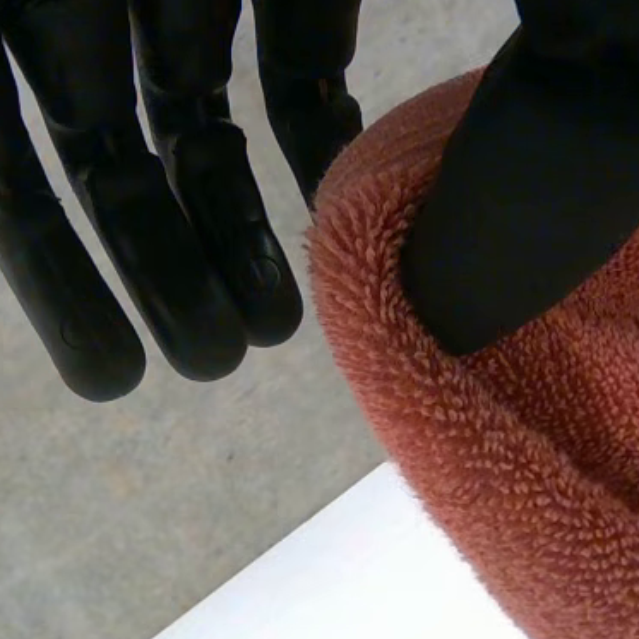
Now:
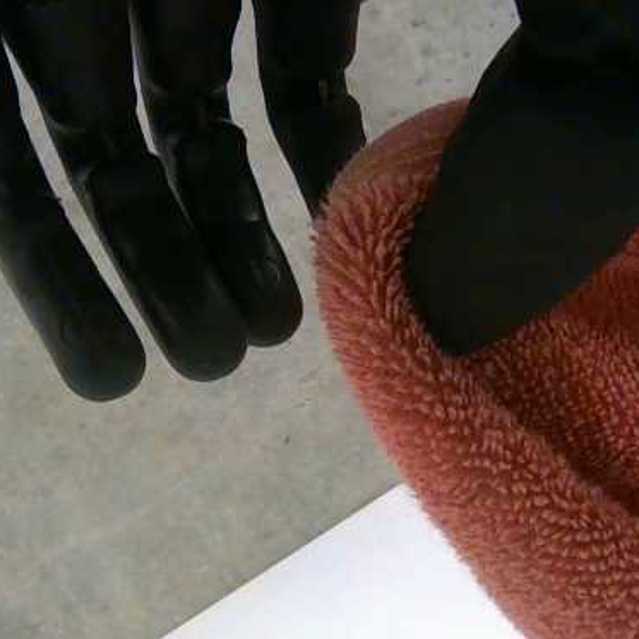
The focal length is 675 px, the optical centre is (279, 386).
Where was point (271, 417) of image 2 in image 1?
[213, 435]
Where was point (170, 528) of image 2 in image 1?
[120, 553]
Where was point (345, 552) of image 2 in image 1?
[293, 563]
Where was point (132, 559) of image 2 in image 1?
[84, 587]
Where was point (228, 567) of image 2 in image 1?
[181, 587]
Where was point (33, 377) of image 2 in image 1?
out of view
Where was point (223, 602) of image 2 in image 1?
[178, 622]
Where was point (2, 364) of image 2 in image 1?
out of view
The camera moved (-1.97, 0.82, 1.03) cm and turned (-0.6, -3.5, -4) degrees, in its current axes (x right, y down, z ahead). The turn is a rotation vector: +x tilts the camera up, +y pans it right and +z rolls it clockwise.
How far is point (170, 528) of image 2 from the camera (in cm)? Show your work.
Same point in image 1: (120, 553)
Lens distortion: small
Without the rotation = (120, 553) rotated by (0.6, 3.5, 4) degrees = (152, 534)
Parallax in x = 152 - 170 = -18 px
Pixels from centre = 152 - 279 = -127 px
Depth = (focal length × move right - pixels from centre × move ahead) / parallax = (675 × (-1.97) - (-127) × 1.03) / (-18) = (-1329.75 - (-130.81)) / (-18) = -1198.94 / (-18) = 66.6 cm
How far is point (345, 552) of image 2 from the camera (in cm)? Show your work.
Same point in image 1: (293, 563)
Lens distortion: small
Without the rotation = (293, 563) rotated by (0.6, 3.5, 4) degrees = (322, 558)
Parallax in x = 322 - 345 = -23 px
Pixels from centre = 322 - 279 = 43 px
Depth = (focal length × move right - pixels from centre × move ahead) / parallax = (675 × (-1.97) - 43 × 1.03) / (-23) = (-1329.75 - 44.29) / (-23) = -1374.04 / (-23) = 59.7 cm
